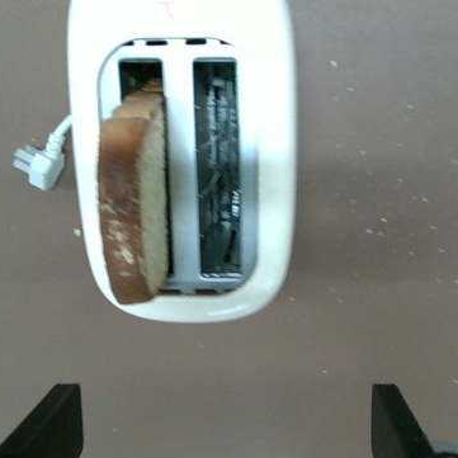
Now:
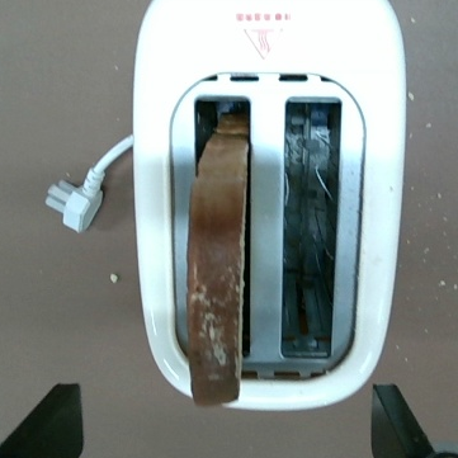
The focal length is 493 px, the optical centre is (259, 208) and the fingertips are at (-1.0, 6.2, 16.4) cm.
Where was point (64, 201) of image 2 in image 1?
[28, 162]
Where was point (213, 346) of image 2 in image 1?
[120, 247]
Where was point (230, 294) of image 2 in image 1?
[130, 205]
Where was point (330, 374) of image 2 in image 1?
[241, 289]
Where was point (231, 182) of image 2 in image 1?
[133, 119]
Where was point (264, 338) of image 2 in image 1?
[186, 263]
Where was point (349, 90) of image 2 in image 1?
[241, 51]
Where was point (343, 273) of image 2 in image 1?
[246, 204]
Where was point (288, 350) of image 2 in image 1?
[208, 273]
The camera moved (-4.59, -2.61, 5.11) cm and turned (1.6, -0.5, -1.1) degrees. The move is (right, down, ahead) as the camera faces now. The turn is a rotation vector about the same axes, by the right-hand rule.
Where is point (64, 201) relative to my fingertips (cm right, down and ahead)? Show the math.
Match in image 1: (28, 162)
Lens distortion: small
With the camera's turn undone = (28, 162) rotated by (-1.6, 0.5, 1.1) degrees = (35, 172)
Parallax in x = 35 − 64 = -29 px
Pixels from centre = 35 − 259 = -224 px
Depth = (focal length × move right − pixels from centre × move ahead) / parallax = (493 × (-4.59) − (-224) × 5.11) / (-29) = (-2262.87 − (-1144.64)) / (-29) = -1118.23 / (-29) = 38.6 cm
Right of the camera = (x − centre x) × depth / focal length = (64 − 259) × 38.6 / 493 = -15.3 cm
Down from the camera = (y − centre y) × depth / focal length = (201 − 208) × 38.6 / 493 = -0.5 cm
From the fingertips = (right, down, depth) − fingertips = (-15.3, -0.5, 38.6) − (-1.0, 6.2, 16.4) = (-14.3, -6.7, 22.2) cm
Between the fingers? no
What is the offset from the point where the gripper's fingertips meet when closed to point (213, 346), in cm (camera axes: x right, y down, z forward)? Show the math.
Match in image 1: (120, 247)
Lens distortion: small
With the camera's turn undone = (120, 247) rotated by (-1.6, 0.5, 1.1) degrees = (123, 258)
Parallax in x = 123 − 213 = -90 px
Pixels from centre = 123 − 259 = -136 px
Depth = (focal length × move right − pixels from centre × move ahead) / parallax = (493 × (-4.59) − (-136) × 5.11) / (-90) = (-2262.87 − (-694.96)) / (-90) = -1567.91 / (-90) = 17.4 cm
Right of the camera = (x − centre x) × depth / focal length = (213 − 259) × 17.4 / 493 = -1.6 cm
Down from the camera = (y − centre y) × depth / focal length = (346 − 208) × 17.4 / 493 = 4.9 cm
From the fingertips = (right, down, depth) − fingertips = (-1.6, 4.9, 17.4) − (-1.0, 6.2, 16.4) = (-0.6, -1.3, 1.0) cm
Between the fingers? maybe
